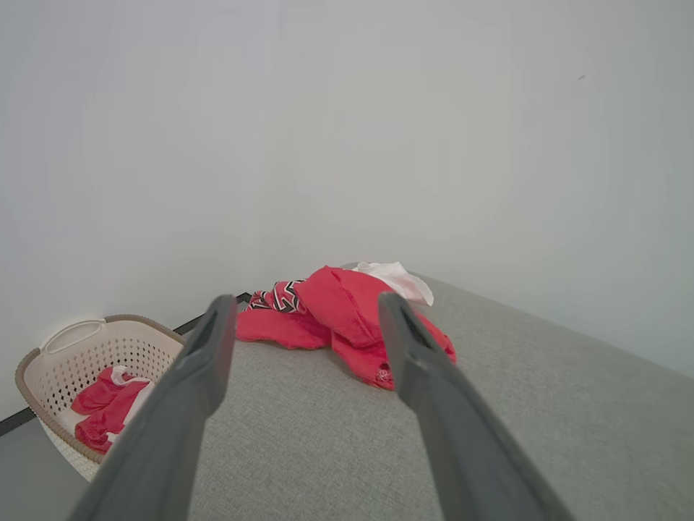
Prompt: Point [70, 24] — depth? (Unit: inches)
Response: 17.7 in

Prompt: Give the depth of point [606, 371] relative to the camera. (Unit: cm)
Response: 40.1 cm

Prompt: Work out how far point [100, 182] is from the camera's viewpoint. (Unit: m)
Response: 0.573 m

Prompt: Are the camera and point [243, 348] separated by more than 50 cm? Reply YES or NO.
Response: NO

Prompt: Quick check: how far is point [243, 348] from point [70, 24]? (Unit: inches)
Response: 20.9 in

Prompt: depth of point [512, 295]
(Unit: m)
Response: 0.693 m

